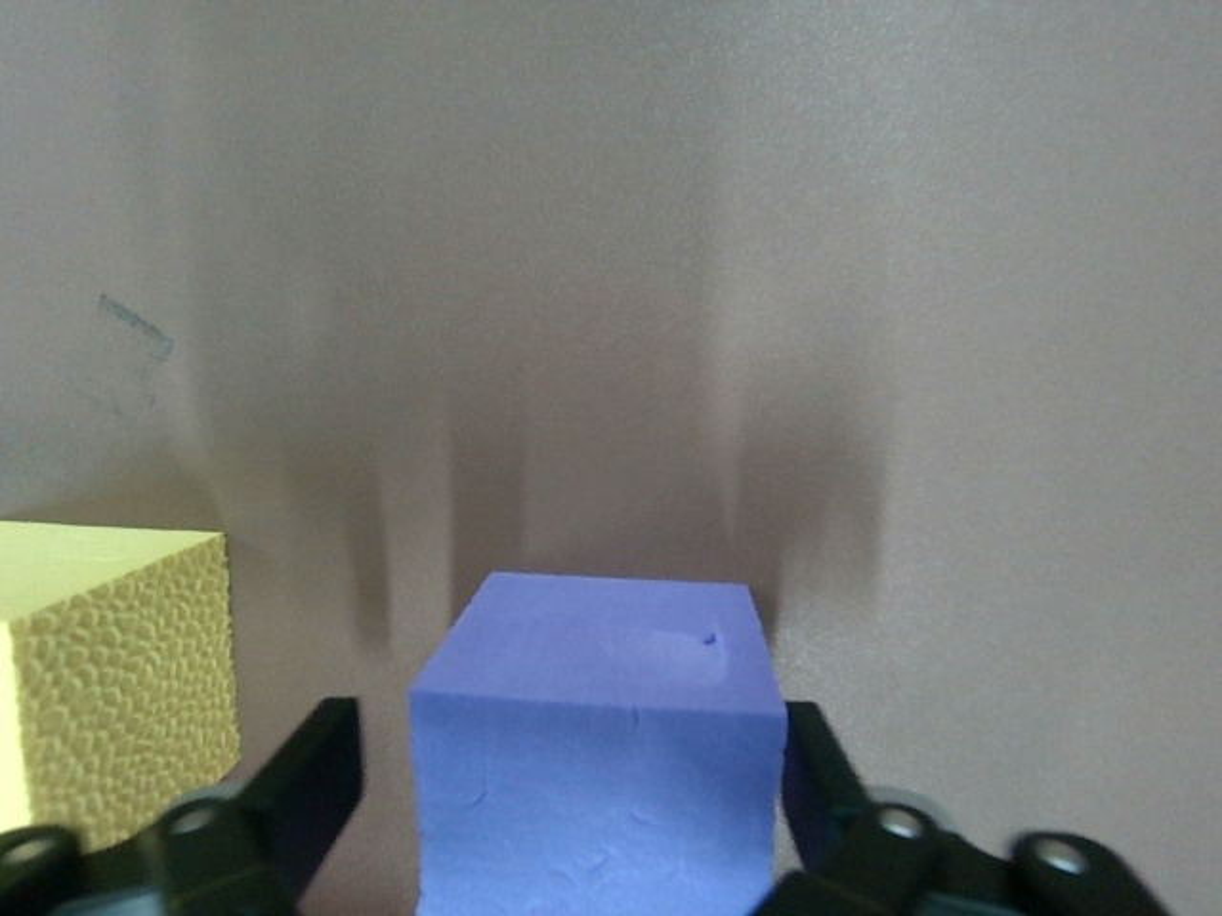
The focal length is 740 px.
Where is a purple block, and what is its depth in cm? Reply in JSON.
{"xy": [600, 716], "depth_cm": 11.1}
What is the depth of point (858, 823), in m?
0.107
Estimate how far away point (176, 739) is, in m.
0.162
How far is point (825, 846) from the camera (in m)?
0.116
